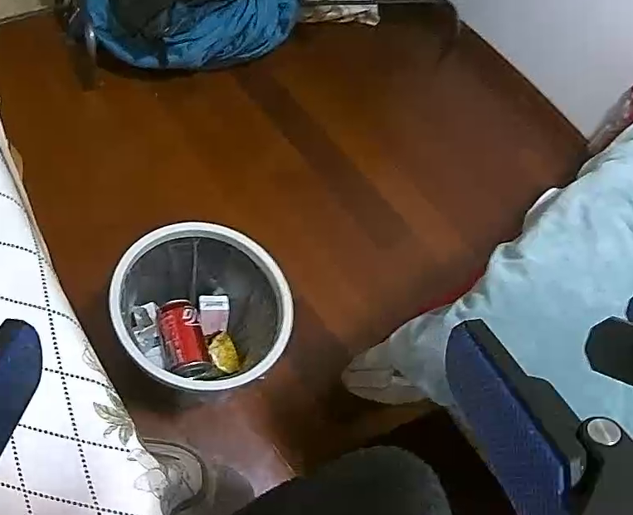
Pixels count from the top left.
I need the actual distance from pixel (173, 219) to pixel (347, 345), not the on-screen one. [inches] Just about 17 inches.
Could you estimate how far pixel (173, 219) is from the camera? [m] That's 1.02 meters.
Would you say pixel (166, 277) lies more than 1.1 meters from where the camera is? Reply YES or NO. NO.
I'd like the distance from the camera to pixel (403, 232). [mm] It's 1226 millimeters away.
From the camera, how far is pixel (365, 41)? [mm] Somewhere near 1633 millimeters.
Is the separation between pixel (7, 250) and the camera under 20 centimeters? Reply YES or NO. NO.
